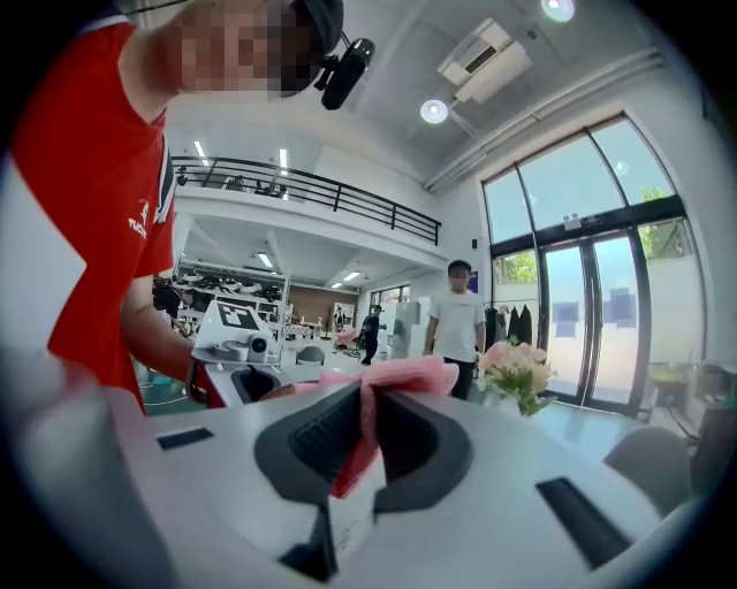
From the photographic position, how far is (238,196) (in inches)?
89.25

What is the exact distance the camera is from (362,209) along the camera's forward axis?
3389 mm

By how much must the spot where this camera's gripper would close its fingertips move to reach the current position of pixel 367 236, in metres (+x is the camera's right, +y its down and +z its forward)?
(-0.070, -1.188, 3.086)

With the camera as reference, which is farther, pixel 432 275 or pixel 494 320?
pixel 432 275

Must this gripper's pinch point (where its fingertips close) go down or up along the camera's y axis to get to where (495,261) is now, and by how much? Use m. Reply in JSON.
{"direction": "up", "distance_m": 0.713}

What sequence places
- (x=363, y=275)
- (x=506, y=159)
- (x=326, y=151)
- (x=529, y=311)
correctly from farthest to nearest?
(x=363, y=275)
(x=326, y=151)
(x=506, y=159)
(x=529, y=311)

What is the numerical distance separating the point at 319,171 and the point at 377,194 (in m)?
1.359

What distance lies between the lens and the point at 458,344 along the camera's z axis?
1361mm

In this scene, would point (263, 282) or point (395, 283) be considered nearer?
point (263, 282)

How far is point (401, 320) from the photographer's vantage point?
14.711 feet

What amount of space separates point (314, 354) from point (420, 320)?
105.67 inches

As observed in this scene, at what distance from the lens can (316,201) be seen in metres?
3.001

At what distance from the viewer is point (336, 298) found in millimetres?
6813

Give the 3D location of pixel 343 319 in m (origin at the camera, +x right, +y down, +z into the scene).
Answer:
(-1.052, 0.872, 6.364)

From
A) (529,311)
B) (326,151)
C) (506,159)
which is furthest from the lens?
(326,151)

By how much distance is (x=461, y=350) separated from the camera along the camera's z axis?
1345 mm

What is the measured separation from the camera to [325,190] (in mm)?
3176

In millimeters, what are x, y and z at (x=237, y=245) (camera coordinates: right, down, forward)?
(-3571, -1343, 3846)

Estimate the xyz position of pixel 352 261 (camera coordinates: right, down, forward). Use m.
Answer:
(-0.474, -0.854, 4.248)

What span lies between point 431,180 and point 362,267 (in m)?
3.039

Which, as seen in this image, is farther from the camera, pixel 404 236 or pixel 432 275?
pixel 432 275

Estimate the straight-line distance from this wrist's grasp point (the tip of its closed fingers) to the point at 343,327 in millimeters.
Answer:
6404

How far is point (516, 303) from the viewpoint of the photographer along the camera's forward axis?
7.972 ft

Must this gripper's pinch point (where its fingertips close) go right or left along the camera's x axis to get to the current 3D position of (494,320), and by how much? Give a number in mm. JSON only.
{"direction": "right", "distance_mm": 1933}

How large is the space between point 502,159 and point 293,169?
418.0 cm

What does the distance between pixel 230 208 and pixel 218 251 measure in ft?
9.686

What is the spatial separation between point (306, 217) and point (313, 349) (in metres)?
2.214
